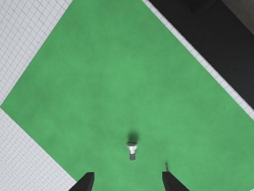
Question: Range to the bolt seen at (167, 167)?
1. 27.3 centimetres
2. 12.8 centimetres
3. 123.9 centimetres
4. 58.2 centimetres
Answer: 1

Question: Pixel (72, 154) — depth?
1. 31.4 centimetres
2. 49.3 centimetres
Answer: 1

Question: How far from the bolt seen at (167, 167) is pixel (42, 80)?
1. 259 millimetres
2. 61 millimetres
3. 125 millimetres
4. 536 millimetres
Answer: 1

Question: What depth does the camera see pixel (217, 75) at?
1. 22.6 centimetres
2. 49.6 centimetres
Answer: 1

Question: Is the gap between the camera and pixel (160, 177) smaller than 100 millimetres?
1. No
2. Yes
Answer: 1

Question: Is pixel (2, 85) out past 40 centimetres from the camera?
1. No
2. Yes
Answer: 1

